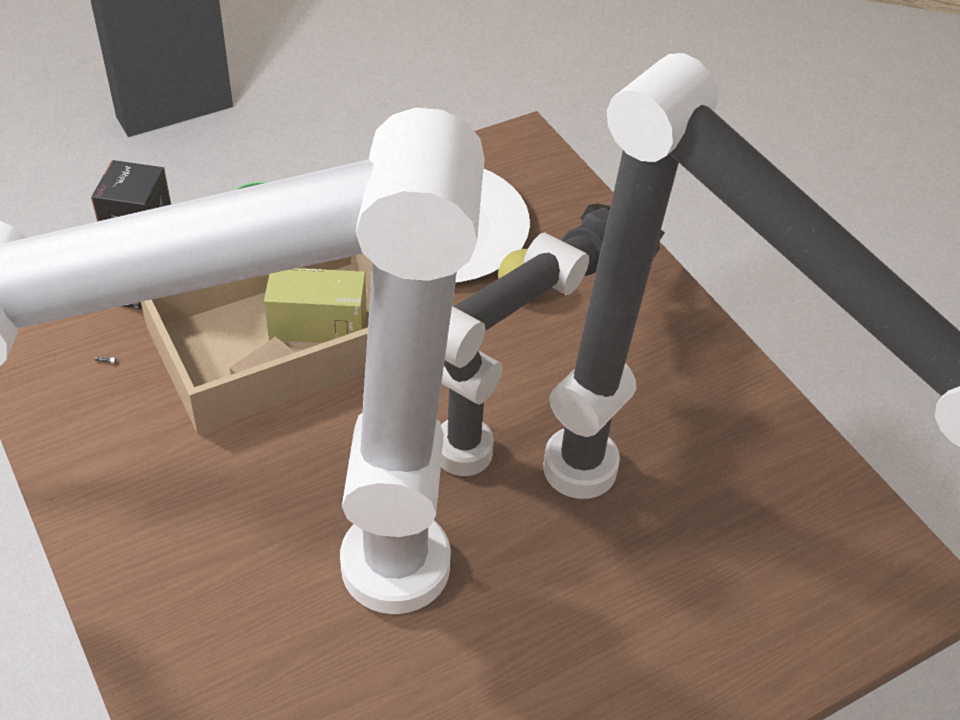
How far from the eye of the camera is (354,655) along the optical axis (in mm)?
1335

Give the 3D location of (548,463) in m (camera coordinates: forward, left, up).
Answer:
(1.478, -0.082, -0.124)

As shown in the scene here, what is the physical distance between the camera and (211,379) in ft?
5.184

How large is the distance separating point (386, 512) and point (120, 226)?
402mm

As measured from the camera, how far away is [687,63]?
1079 mm

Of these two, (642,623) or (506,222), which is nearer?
(642,623)

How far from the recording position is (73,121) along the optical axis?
132.25 inches

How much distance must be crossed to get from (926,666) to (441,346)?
166.8 cm

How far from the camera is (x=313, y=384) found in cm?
156.5

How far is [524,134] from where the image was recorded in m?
1.944

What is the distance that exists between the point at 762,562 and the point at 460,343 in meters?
0.460

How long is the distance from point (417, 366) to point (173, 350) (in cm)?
52.7

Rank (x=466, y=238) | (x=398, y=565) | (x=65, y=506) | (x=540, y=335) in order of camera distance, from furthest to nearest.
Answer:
(x=540, y=335)
(x=65, y=506)
(x=398, y=565)
(x=466, y=238)

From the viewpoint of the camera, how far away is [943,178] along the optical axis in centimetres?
335.6

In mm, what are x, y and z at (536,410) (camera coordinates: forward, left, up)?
(1573, -72, -64)

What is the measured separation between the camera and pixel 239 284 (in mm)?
1653

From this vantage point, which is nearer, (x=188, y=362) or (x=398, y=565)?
(x=398, y=565)
